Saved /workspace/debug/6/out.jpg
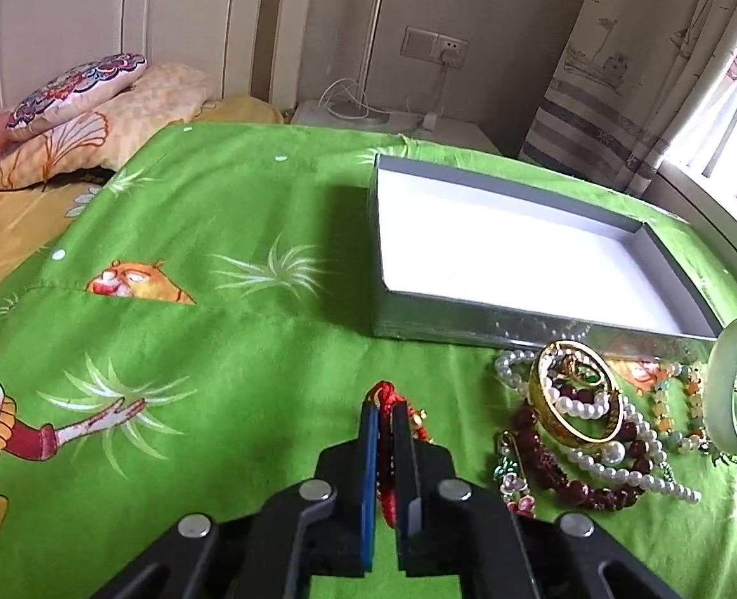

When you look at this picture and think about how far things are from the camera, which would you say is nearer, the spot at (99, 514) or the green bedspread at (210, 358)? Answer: spot at (99, 514)
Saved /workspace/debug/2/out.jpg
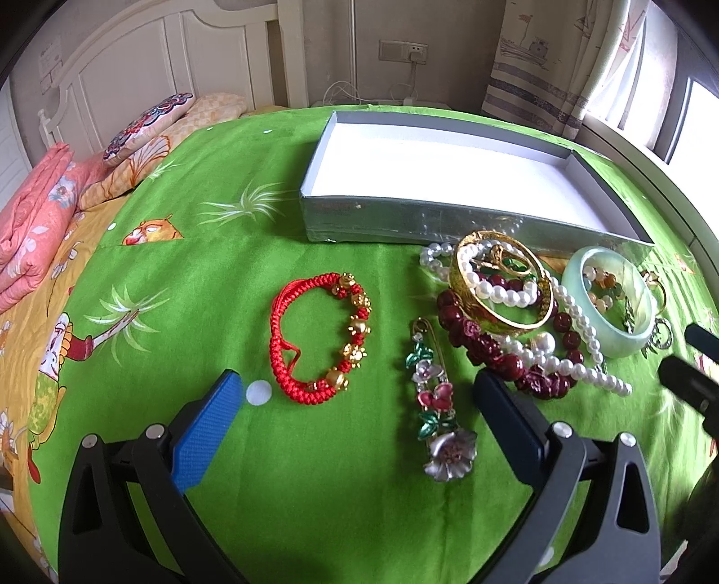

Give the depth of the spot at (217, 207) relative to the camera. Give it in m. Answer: 0.193
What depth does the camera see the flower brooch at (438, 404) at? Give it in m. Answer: 0.104
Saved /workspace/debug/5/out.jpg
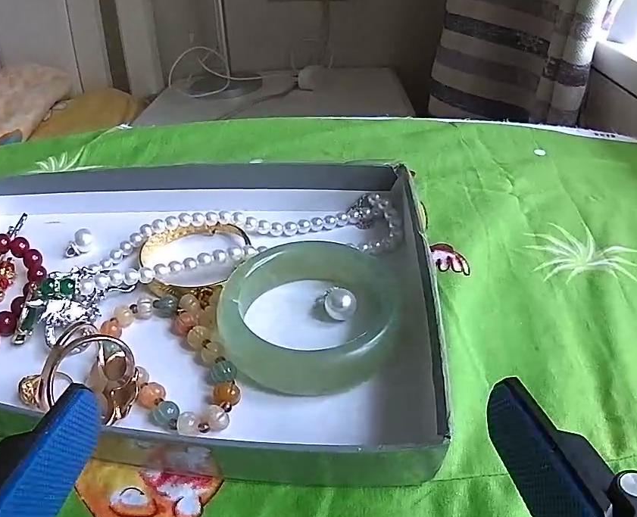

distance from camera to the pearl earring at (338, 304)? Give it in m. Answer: 0.208
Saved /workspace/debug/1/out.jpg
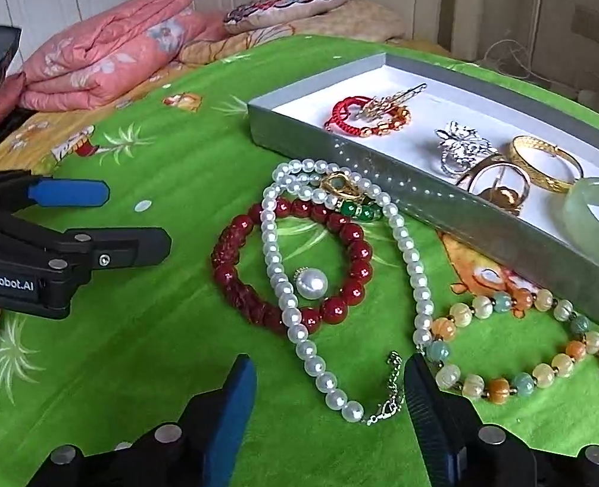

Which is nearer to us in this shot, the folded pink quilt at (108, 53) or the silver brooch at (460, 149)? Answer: silver brooch
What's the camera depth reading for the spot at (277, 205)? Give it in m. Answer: 0.200
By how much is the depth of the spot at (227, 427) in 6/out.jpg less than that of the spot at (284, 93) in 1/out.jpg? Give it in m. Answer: 0.108
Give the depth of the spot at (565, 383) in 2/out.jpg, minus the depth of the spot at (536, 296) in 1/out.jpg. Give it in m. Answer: -0.047
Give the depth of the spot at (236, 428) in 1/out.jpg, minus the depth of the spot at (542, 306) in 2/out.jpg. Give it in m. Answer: -0.038
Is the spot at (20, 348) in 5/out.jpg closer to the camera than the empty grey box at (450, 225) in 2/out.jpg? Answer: No
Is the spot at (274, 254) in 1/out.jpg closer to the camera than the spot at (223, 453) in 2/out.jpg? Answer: No
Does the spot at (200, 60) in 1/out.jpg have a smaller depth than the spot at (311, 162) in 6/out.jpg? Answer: No
